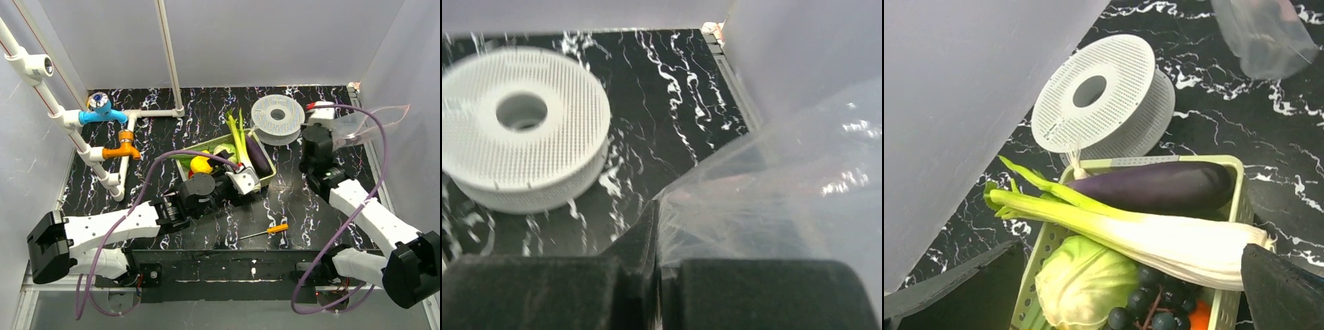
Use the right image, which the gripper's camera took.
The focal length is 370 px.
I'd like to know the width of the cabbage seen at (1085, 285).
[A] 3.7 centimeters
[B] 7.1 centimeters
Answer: [B] 7.1 centimeters
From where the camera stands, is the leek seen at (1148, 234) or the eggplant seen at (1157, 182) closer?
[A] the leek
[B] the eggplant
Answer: [A] the leek
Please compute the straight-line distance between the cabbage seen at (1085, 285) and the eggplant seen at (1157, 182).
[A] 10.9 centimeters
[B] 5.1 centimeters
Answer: [A] 10.9 centimeters
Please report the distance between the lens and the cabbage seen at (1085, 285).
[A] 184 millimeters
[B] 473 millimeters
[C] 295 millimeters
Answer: [C] 295 millimeters
